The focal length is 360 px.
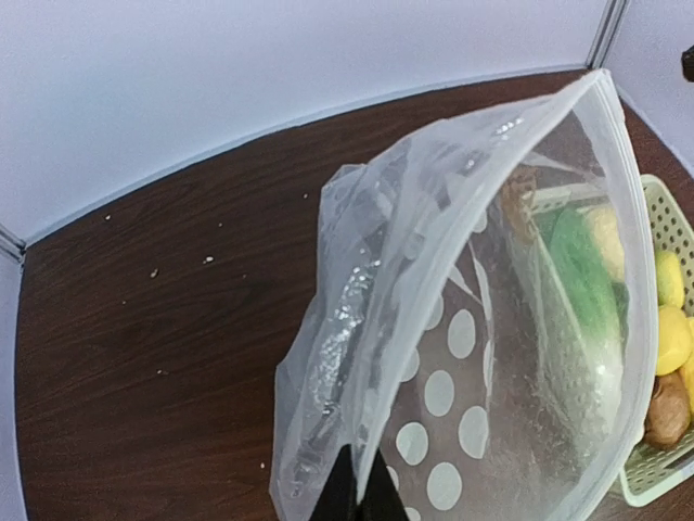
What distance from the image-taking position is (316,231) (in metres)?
0.411

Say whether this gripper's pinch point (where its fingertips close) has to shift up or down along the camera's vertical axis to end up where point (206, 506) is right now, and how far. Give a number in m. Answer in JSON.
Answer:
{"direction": "down", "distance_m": 0.173}

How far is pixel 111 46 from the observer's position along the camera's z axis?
1.026 ft

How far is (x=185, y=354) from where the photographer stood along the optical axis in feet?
1.163

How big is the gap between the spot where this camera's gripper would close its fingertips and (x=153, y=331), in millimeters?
361

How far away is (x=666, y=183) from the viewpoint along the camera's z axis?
0.412 meters

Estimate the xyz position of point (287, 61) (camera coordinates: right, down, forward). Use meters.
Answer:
(-0.092, -0.282, 0.429)

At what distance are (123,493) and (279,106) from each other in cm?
53.5

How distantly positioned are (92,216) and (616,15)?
3.246 ft

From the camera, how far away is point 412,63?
492mm

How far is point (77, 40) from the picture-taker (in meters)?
0.284

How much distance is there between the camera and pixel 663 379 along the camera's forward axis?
250 millimetres

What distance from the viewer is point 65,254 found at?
1.424ft

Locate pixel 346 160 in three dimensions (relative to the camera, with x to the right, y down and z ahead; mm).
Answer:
(-13, -144, 457)

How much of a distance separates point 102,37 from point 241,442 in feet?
1.573

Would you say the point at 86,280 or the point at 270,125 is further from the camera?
the point at 270,125

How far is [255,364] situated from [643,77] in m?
0.801

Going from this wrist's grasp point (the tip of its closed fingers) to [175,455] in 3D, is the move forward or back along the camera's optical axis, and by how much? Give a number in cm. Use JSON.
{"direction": "forward", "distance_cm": 21.2}

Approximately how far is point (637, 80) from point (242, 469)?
87.6 cm

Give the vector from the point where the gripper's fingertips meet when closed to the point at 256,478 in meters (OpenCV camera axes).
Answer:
(-0.094, 0.140, 0.201)

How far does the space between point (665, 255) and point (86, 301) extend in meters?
0.695

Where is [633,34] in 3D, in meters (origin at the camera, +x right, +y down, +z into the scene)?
(0.523, -0.447, 0.449)

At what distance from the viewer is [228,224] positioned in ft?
1.397

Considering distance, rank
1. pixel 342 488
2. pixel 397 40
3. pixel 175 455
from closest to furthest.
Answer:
pixel 342 488 → pixel 175 455 → pixel 397 40

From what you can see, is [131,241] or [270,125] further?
[270,125]

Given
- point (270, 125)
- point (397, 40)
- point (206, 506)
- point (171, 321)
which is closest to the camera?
point (206, 506)

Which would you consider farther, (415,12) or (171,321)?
(415,12)
